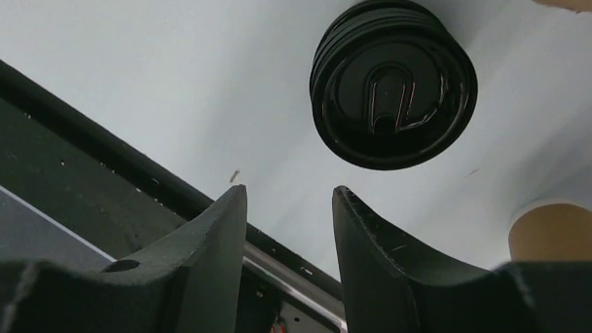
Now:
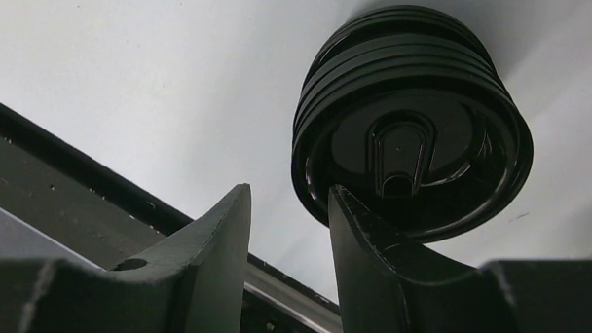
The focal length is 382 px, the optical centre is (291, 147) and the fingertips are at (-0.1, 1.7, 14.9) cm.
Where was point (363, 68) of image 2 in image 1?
[363, 25]
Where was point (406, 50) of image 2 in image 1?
[393, 14]
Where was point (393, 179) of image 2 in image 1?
[382, 118]
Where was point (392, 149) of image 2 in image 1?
[382, 93]
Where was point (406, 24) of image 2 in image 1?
[393, 3]
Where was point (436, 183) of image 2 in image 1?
[412, 124]
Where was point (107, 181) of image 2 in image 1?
[119, 155]
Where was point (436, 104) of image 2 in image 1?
[416, 54]
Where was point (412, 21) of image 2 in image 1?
[397, 2]
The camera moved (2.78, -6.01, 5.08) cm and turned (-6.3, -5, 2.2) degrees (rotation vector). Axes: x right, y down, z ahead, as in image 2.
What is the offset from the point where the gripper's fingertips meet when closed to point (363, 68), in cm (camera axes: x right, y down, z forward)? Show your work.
Same point in image 1: (363, 25)
Lens distortion: small
Without the rotation = (363, 25) rotated by (6.3, 5, -2.2) degrees = (396, -30)
Parallax in y = -30 - 68 = -98 px
Pixels from centre = -30 - 147 = -177 px
Depth = (focal length * move down - pixels from centre * move ahead) / parallax = (382 * (-6.01) - (-177) * 5.08) / (-98) = (-2295.82 - (-899.16)) / (-98) = -1396.66 / (-98) = 14.3 cm
Right of the camera = (x - centre x) * depth / focal length = (363 - 291) * 14.3 / 382 = 2.7 cm
Down from the camera = (y - centre y) * depth / focal length = (68 - 147) * 14.3 / 382 = -3.0 cm
Offset = (right, down, depth) - fingertips = (2.7, -3.0, 14.3) - (-0.1, 1.7, 14.9) = (2.8, -4.7, -0.6) cm
Between the fingers? no
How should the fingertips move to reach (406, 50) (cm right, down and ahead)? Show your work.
Same point in image 1: (393, 14)
Lens distortion: small
Without the rotation = (393, 14) rotated by (6.3, 5, -2.2) degrees = (429, -45)
Parallax in y = -45 - 50 = -95 px
Pixels from centre = -45 - 147 = -192 px
Depth = (focal length * move down - pixels from centre * move ahead) / parallax = (382 * (-6.01) - (-192) * 5.08) / (-95) = (-2295.82 - (-975.36)) / (-95) = -1320.46 / (-95) = 13.9 cm
Right of the camera = (x - centre x) * depth / focal length = (406 - 291) * 13.9 / 382 = 4.2 cm
Down from the camera = (y - centre y) * depth / focal length = (50 - 147) * 13.9 / 382 = -3.5 cm
Offset = (right, down, depth) - fingertips = (4.2, -3.5, 13.9) - (-0.1, 1.7, 14.9) = (4.3, -5.2, -1.0) cm
Between the fingers? no
